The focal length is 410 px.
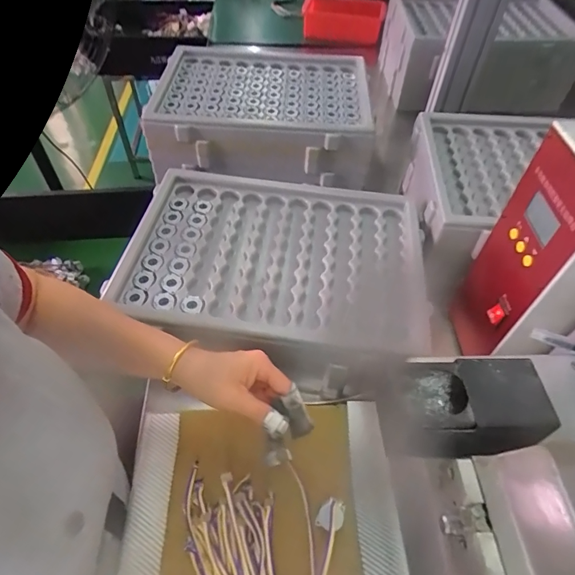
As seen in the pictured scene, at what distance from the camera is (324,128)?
2.295 feet

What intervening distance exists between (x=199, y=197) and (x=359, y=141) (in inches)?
11.42

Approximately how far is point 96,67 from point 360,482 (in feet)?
6.705

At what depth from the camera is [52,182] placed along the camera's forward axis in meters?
1.278

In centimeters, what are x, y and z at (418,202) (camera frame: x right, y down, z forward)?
(22.0, -14.3, 67.9)

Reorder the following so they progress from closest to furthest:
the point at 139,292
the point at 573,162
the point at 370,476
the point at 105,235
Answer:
the point at 573,162 → the point at 370,476 → the point at 139,292 → the point at 105,235

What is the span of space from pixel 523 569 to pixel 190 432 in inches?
12.80

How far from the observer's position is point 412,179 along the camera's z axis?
0.771 meters

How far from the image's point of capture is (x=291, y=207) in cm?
64.0

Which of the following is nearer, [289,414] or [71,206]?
[289,414]

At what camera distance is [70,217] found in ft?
3.391

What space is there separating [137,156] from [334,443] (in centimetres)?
202.5

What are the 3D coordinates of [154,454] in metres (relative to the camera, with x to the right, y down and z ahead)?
(-0.145, 0.181, 0.441)

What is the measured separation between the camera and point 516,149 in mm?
737

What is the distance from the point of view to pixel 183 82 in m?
0.791

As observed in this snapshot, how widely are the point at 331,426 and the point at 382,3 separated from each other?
1157 millimetres

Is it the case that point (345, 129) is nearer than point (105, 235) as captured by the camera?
Yes

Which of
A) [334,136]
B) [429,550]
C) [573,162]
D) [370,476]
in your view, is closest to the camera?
[429,550]

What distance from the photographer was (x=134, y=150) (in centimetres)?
211.7

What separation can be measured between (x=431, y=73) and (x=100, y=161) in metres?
1.876

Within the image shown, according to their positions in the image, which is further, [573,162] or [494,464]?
[573,162]

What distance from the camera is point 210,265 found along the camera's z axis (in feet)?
1.817

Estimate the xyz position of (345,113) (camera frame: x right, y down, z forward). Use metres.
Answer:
(0.106, -0.319, 0.743)
